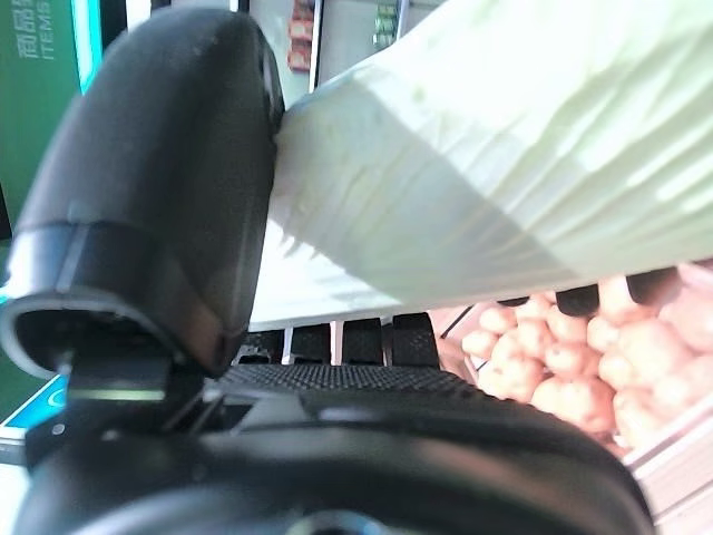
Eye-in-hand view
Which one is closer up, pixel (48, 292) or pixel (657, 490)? pixel (48, 292)
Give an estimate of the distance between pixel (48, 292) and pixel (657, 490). 48.7 cm
